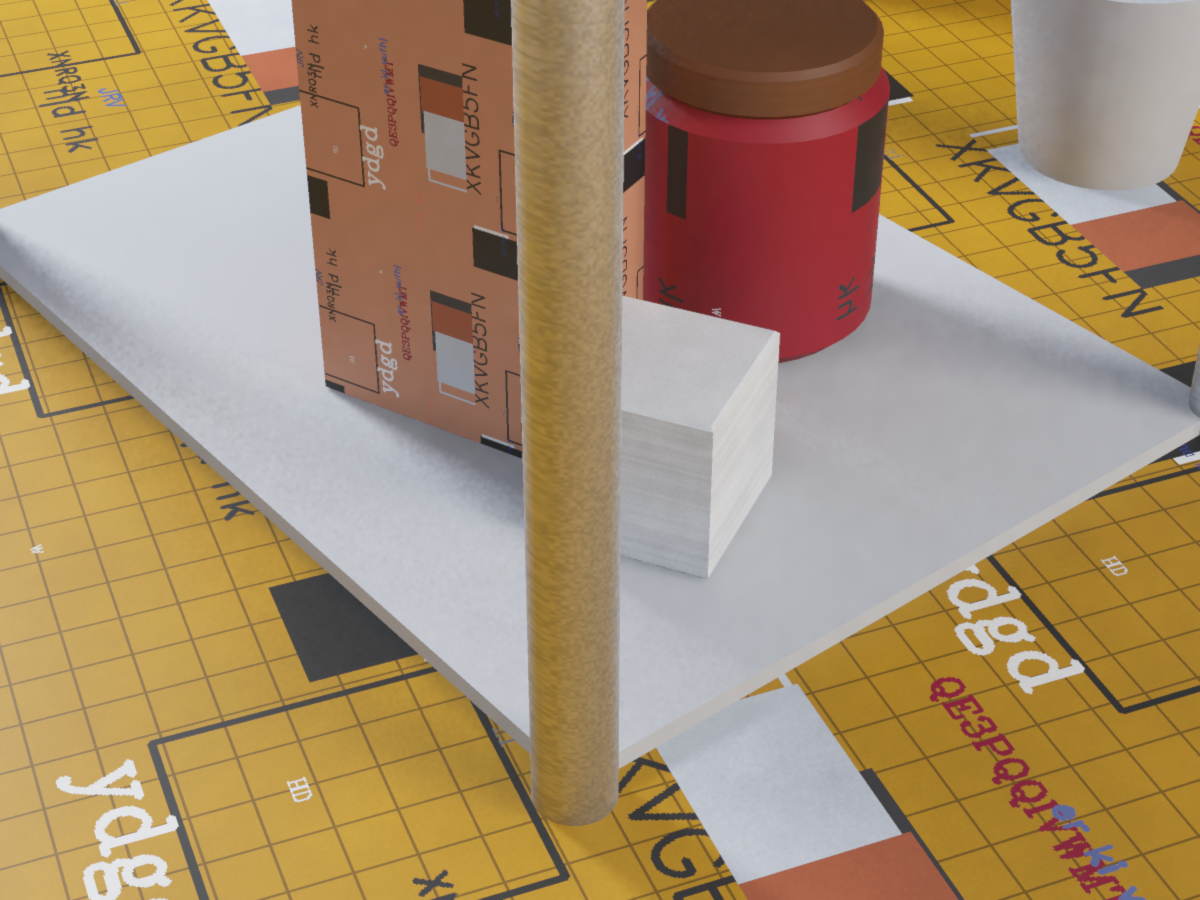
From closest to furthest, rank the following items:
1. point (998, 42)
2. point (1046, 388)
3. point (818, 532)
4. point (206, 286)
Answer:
point (818, 532)
point (1046, 388)
point (206, 286)
point (998, 42)

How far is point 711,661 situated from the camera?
576mm

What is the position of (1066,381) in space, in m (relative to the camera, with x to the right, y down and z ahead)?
(0.144, -0.021, 0.680)

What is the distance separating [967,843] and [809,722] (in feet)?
0.179

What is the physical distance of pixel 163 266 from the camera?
0.734 metres

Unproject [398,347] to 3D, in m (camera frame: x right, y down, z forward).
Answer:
(-0.059, -0.030, 0.650)

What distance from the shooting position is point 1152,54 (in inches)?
29.34

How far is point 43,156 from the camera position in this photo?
806mm

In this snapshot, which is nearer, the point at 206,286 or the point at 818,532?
the point at 818,532

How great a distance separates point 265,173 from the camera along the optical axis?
785 mm

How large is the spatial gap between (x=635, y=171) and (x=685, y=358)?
0.080m

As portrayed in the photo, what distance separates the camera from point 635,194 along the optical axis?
2.153ft

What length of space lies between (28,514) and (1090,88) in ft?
1.256

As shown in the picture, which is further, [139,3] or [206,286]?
[139,3]

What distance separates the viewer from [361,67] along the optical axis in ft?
1.967

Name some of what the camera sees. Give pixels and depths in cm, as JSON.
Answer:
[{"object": "block", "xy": [692, 432], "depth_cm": 57.5}]

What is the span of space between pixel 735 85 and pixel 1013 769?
0.209 metres

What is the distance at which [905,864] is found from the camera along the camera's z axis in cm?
52.6
